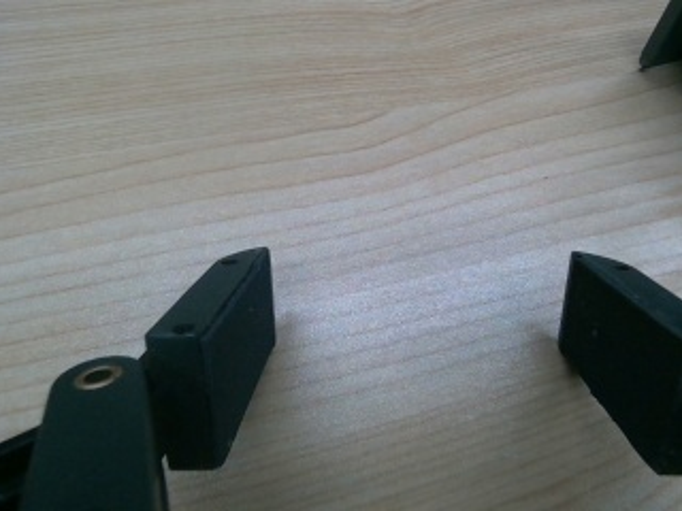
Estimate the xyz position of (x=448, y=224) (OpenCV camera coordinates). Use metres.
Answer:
(0.030, -0.008, 0.125)

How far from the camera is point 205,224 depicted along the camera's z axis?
128 millimetres

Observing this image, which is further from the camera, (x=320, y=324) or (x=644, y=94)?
(x=644, y=94)

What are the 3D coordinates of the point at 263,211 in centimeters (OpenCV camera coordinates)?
(-2.1, -1.2, 12.9)

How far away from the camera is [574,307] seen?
87mm

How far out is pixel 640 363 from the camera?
0.222 ft

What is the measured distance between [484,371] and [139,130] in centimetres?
12.1

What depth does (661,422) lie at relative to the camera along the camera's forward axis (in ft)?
0.208

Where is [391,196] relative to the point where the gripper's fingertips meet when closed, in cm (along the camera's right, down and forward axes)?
(-0.4, -2.4, 1.7)

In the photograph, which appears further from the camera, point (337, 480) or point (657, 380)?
point (337, 480)

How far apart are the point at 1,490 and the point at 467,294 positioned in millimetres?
94

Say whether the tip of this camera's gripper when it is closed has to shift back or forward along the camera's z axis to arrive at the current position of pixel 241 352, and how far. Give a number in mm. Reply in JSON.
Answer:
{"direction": "back", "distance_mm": 32}

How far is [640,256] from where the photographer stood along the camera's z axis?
0.117m

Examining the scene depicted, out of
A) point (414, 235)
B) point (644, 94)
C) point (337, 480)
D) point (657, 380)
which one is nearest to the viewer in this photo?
point (657, 380)

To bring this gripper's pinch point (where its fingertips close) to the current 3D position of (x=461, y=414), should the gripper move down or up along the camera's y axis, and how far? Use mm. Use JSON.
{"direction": "down", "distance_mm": 28}

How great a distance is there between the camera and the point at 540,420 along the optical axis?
10.0 cm

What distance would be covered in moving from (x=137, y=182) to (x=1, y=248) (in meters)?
0.037

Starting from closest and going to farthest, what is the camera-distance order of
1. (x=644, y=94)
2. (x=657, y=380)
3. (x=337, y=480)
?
(x=657, y=380), (x=337, y=480), (x=644, y=94)

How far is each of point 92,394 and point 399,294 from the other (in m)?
0.072

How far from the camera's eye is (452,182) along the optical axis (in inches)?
5.16

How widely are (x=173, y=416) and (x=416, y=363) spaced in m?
0.056

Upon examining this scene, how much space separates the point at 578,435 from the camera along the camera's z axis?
0.097m

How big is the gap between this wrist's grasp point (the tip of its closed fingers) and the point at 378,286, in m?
0.010

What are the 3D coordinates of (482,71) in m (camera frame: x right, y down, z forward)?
(0.048, -0.062, 0.152)

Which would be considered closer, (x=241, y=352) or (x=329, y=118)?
(x=241, y=352)

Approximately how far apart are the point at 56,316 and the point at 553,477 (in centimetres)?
12.0

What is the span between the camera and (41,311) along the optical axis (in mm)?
118
